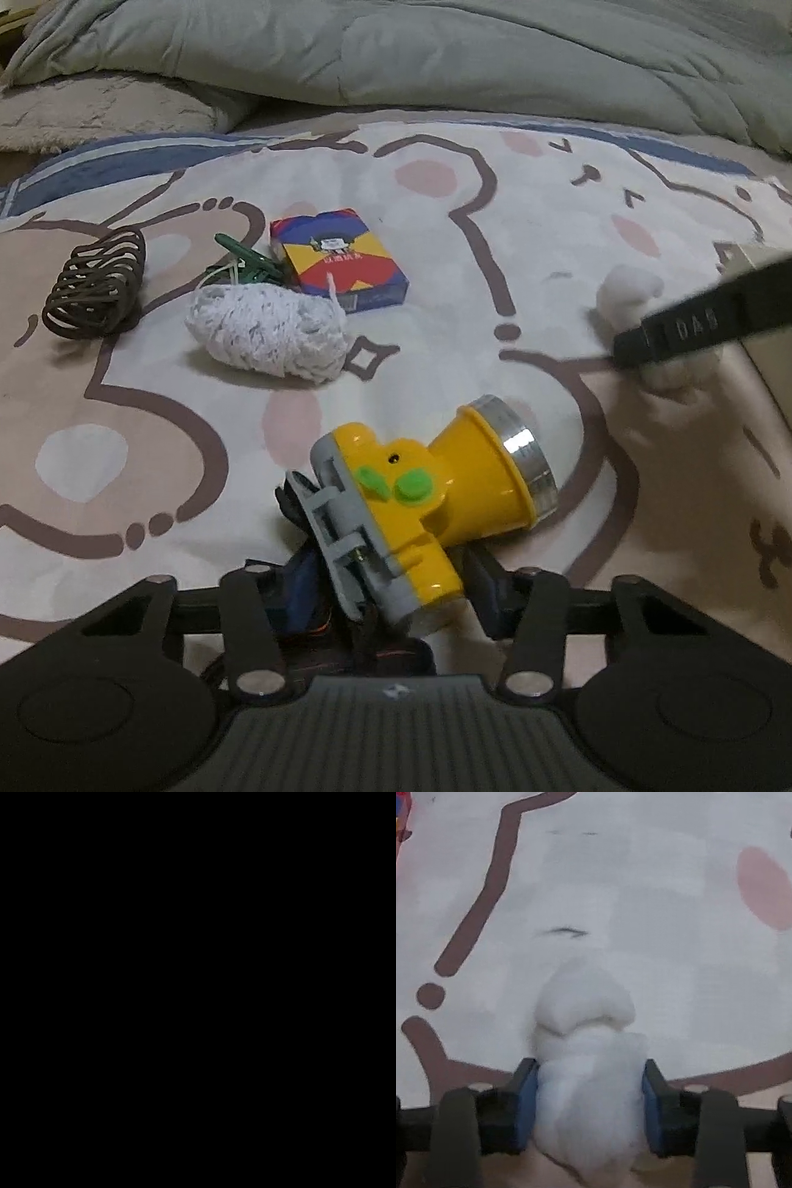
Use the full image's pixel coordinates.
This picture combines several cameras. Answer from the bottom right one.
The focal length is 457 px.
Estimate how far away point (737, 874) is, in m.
0.220
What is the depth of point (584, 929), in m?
0.205
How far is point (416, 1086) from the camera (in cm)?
16.7
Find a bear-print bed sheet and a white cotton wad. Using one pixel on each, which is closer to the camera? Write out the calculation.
Bear-print bed sheet: pixel (643, 874), depth ≈ 21.9 cm
White cotton wad: pixel (588, 1071), depth ≈ 12.4 cm
Compare the depths: 12.4 < 21.9
Answer: white cotton wad
